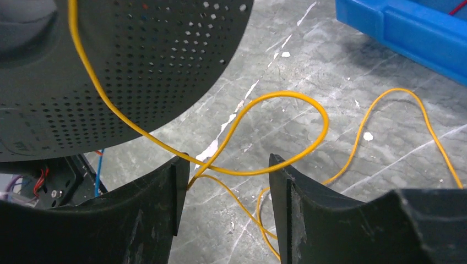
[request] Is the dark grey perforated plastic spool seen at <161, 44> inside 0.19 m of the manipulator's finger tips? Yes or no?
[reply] Yes
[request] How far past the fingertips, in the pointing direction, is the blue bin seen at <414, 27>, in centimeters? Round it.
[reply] 7 cm
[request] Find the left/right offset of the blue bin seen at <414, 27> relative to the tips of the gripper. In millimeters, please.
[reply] Right: 119 mm
